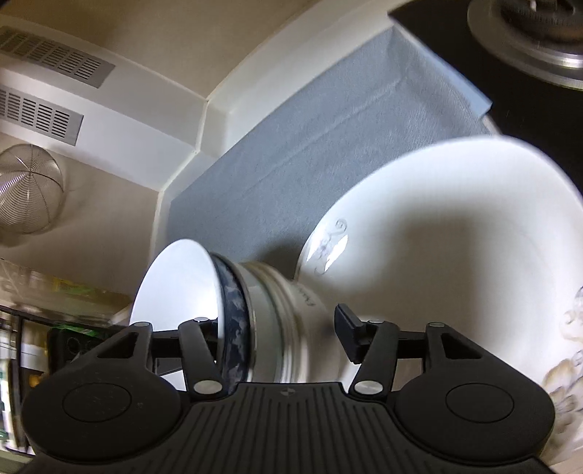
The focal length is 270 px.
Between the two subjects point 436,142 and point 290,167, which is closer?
point 436,142

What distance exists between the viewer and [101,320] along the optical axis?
56.4cm

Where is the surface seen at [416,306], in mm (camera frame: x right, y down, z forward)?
(77, 37, 158)

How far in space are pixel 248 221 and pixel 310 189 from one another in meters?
0.101

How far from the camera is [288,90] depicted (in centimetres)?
36.7

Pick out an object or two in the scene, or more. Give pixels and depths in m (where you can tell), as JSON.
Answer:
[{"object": "grey mat", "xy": [310, 145], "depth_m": 0.301}, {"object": "wire strainer", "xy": [26, 193]}, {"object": "black gas stove", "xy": [528, 32]}, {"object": "big white floral bowl", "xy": [455, 255], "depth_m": 0.156}]

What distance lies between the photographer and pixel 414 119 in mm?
215

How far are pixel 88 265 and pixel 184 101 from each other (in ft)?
1.102

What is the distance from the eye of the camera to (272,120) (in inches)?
14.46

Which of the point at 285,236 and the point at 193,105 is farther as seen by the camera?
the point at 193,105

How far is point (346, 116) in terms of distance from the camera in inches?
10.75

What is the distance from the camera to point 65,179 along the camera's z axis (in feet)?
1.100

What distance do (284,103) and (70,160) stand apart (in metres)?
0.390

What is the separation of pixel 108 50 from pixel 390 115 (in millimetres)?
487

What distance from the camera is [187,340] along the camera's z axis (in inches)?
3.20

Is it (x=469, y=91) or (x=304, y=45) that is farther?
(x=304, y=45)

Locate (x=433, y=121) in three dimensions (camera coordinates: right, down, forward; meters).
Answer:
(0.122, -0.110, 0.200)

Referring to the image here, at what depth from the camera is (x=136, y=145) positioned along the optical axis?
1.264 feet
